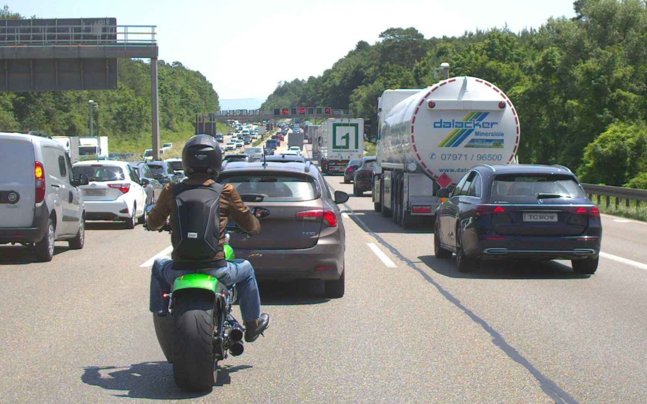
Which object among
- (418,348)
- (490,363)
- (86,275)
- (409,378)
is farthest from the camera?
(86,275)

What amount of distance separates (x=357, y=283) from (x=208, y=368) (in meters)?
8.98

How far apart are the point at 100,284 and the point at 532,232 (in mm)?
5476

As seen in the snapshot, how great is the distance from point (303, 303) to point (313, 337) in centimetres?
277

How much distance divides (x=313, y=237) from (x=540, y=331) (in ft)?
9.51

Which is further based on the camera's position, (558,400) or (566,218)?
(566,218)

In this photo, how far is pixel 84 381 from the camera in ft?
31.9

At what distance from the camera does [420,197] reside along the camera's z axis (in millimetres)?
30653

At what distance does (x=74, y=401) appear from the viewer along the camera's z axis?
8.93 meters

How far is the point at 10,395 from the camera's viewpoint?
9181mm

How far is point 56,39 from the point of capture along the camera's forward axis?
79405 mm

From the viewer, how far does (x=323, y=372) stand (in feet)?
33.6

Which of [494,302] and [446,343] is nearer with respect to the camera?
[446,343]

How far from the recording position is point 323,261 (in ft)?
48.5

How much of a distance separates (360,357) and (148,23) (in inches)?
2751

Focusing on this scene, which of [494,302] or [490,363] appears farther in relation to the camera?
[494,302]

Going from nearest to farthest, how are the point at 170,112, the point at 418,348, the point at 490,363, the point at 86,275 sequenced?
the point at 490,363
the point at 418,348
the point at 86,275
the point at 170,112

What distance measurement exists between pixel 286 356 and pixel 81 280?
727 centimetres

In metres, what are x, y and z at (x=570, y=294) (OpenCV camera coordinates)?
(2.83, 1.05, 16.54)

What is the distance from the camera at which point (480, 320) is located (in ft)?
44.9

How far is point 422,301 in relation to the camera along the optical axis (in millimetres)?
15514

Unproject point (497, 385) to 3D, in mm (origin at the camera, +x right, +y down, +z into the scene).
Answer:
(1176, 1231, 9762)

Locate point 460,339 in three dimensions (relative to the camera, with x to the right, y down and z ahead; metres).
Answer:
(1.16, 1.16, 12.19)
